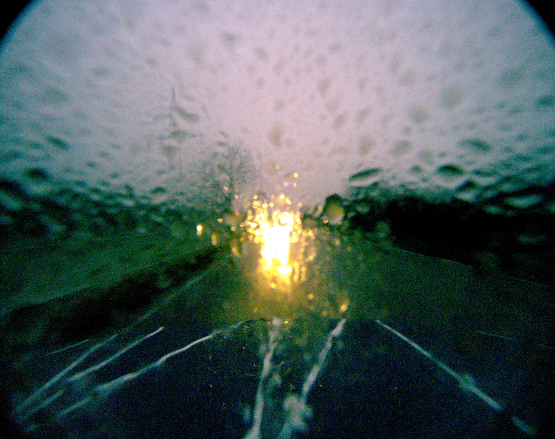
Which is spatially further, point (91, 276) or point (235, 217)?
point (235, 217)

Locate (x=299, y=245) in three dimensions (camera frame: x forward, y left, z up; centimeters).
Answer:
(1183, -124, -142)

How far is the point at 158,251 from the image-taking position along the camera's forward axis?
3235 cm

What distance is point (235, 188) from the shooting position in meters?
28.3

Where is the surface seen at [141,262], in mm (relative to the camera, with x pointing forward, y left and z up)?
(23404, 16438, -4862)

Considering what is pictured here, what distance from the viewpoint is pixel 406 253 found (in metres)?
8.59

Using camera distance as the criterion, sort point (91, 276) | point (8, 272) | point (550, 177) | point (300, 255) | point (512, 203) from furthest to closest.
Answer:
1. point (8, 272)
2. point (91, 276)
3. point (550, 177)
4. point (512, 203)
5. point (300, 255)

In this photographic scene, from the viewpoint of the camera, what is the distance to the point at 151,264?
2177 cm

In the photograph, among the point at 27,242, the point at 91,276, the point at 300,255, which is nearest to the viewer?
the point at 300,255

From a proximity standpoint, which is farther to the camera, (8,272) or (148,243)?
(148,243)

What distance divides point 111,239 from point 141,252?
3685 centimetres

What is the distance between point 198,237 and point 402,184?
181ft

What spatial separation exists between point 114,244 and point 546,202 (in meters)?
62.9

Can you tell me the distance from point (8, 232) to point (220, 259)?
388 ft

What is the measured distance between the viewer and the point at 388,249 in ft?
32.2

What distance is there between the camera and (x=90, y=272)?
19334 millimetres

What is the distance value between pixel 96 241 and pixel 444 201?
2884 inches

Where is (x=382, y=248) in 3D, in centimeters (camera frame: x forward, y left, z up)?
(1022, -547, -138)

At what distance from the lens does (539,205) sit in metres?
9.18

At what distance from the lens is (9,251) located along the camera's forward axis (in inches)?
1437

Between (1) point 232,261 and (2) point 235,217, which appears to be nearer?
(1) point 232,261

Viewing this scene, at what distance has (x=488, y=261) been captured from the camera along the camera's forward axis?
23.2ft

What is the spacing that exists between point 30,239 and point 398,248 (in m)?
91.6
